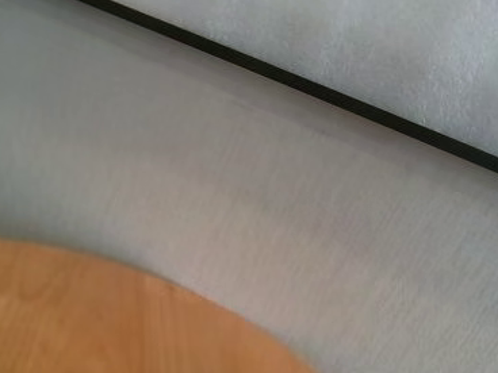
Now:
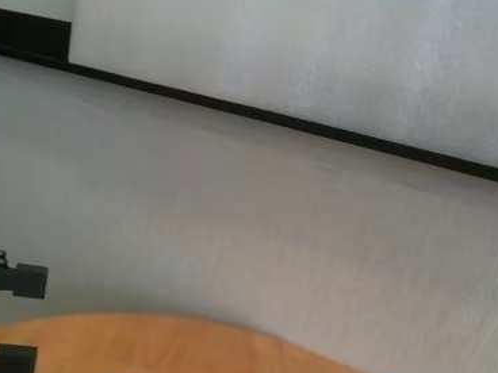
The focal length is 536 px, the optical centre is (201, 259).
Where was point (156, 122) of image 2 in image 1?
[57, 28]
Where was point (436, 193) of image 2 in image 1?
[346, 143]
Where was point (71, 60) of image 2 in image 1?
out of view
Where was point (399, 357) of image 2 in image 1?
[290, 308]
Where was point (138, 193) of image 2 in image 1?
[30, 109]
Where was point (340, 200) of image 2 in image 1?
[249, 140]
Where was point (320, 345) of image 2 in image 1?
[212, 291]
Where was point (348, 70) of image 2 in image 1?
out of view
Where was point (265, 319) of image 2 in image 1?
[158, 260]
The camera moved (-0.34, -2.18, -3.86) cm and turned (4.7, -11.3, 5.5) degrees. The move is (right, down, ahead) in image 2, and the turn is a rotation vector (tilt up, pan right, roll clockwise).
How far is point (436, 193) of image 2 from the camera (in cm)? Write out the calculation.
In image 1: (346, 143)
Lens distortion: small
Corrected for the turn = (346, 143) rotated by (-4.7, 11.3, -5.5) degrees = (453, 162)
Disparity in y = 162 - 193 = -31 px
Pixels from centre = 162 - 259 = -97 px
Depth = (focal length * move down - pixels from centre * move ahead) / disparity = (536 * (-2.18) - (-97) * (-3.86)) / (-31) = (-1168.48 - 374.42) / (-31) = -1542.9 / (-31) = 49.8 cm
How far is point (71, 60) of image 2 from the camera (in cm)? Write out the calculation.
In image 1: out of view, so can't triangulate
Depth ≈ 62.9 cm
